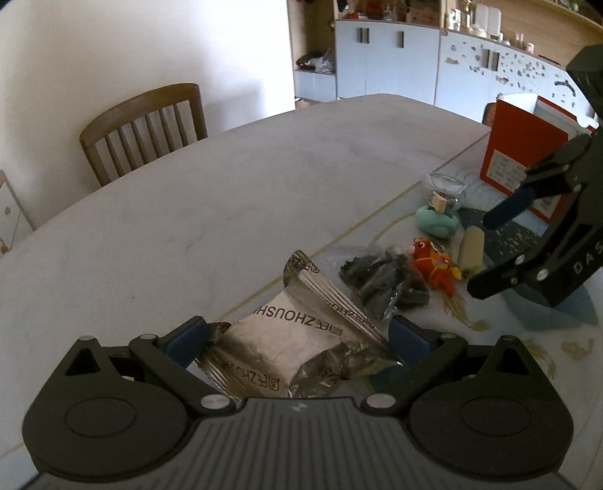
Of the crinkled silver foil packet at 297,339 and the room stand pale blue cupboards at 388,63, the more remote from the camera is the room stand pale blue cupboards.
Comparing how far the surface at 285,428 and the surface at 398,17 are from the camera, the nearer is the surface at 285,428.
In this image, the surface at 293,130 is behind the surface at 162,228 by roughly 0.135 m.
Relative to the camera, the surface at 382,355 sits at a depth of 0.113 m.
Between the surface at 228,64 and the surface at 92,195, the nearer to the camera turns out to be the surface at 92,195.
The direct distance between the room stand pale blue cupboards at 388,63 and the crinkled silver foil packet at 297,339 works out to 2.230 m.
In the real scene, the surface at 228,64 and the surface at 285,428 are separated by 1.105 m, point to point.
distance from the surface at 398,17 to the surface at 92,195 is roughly 2.400 m
